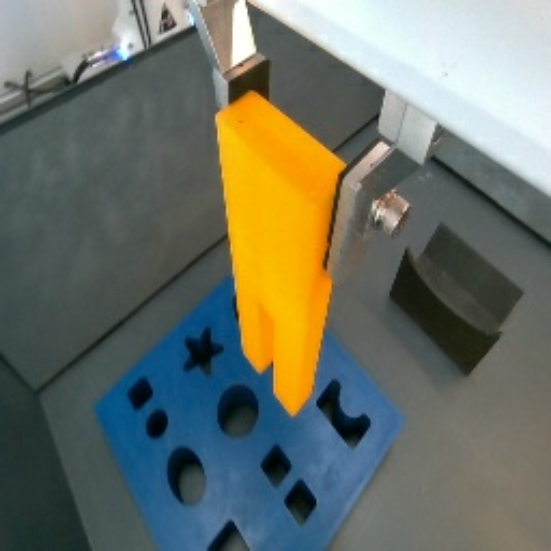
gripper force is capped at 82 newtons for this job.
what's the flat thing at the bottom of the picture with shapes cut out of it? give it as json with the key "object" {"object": "blue shape board"}
What depth would a depth sensor at the camera report for the point at (528, 506)? 34.4 cm.
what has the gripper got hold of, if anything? it's holding a long orange block with a notch cut into its lower end.
Could you estimate how far the point at (220, 478) is from the camera? 31.6 cm.
What distance separates the blue board at (218, 463) from the camera? 32.2 cm.
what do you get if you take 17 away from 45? 45 minus 17 is 28.
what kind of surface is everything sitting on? a plain grey flat surface
If I'm looking through this camera, how far away is the point at (121, 392)? 35.6 cm.
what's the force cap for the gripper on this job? the gripper force is capped at 82 newtons.
